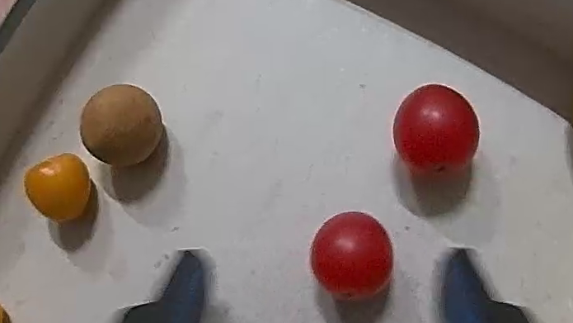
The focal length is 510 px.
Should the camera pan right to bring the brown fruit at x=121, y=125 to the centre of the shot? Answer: no
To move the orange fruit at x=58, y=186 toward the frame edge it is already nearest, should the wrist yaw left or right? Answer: right
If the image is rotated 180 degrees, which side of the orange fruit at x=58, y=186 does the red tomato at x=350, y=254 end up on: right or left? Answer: left
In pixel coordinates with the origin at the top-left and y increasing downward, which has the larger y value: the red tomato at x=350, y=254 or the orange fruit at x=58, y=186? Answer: the red tomato
